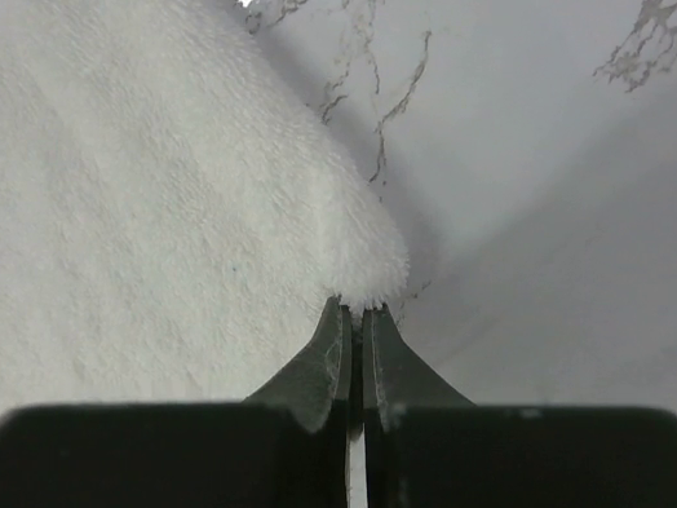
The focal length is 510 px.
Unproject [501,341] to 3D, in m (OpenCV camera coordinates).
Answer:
(0.053, 0.028, 0.160)

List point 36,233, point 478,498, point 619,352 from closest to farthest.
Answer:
point 478,498 → point 619,352 → point 36,233

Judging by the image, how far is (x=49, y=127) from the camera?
16.2cm

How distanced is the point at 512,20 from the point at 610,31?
0.082ft

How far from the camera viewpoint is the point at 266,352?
0.167 meters

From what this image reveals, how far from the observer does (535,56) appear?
0.129m

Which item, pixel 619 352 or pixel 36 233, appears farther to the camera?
pixel 36 233

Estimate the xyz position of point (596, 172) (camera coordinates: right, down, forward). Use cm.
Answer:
(7.2, -2.3, 13.7)

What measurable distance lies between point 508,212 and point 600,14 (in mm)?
56

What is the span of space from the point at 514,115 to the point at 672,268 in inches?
2.57

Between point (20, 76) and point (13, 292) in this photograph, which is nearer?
point (20, 76)

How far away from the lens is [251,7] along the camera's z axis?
0.138m

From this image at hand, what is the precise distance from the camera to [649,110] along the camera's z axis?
0.423 feet

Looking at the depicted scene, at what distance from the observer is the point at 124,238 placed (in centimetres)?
16.9

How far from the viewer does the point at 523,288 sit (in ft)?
0.501

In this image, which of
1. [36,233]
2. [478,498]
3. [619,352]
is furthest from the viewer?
[36,233]

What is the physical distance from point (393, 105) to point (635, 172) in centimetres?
7.0

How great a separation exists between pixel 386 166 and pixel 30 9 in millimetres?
113

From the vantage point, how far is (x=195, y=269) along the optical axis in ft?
0.543

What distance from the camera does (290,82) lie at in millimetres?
144

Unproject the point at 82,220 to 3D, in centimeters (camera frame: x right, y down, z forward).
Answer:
(-8.5, -1.1, 17.0)

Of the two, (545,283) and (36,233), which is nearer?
(545,283)

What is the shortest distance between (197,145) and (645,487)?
14.3 cm
